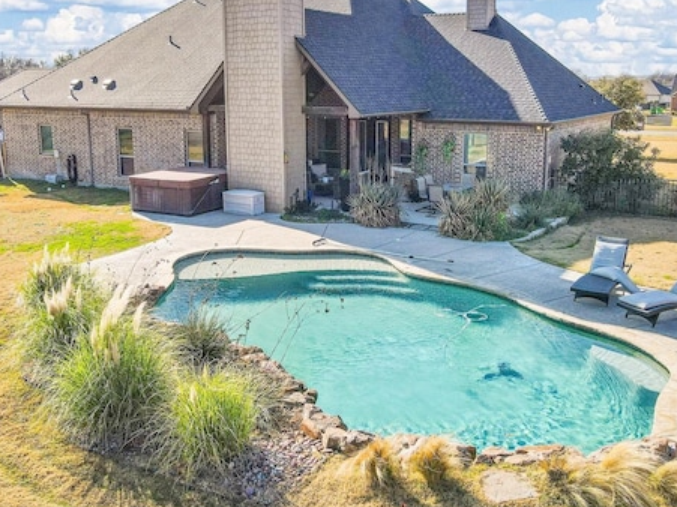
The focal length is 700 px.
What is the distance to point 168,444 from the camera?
7.08 metres

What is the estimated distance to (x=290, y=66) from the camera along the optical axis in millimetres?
19142

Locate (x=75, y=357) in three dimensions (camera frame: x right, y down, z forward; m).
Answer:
(-2.87, 1.13, 7.74)

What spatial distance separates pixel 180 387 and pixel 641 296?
7.67 m

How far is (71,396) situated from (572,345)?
7.22 meters

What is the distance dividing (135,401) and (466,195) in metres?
11.6

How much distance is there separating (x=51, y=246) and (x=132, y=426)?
9.58 meters

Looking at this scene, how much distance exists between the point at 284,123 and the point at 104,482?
45.0 feet

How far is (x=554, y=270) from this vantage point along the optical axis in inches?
553

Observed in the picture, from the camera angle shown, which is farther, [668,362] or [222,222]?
[222,222]

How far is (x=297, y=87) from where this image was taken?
64.3 ft

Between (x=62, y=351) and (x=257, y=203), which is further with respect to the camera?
(x=257, y=203)

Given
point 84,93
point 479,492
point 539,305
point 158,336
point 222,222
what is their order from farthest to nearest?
point 84,93 → point 222,222 → point 539,305 → point 158,336 → point 479,492

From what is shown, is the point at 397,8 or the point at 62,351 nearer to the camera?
the point at 62,351

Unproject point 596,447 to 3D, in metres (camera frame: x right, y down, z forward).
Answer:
(2.97, 2.22, 8.12)

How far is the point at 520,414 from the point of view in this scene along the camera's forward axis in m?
8.86

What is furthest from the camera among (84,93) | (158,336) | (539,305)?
(84,93)

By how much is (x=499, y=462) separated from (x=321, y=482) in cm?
178

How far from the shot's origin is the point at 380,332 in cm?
1161

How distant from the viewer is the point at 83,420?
7.47 meters

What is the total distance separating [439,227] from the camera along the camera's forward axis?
17341 mm

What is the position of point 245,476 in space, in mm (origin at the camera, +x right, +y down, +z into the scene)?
(-884, 2113, 6776)

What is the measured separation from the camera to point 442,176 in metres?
22.0
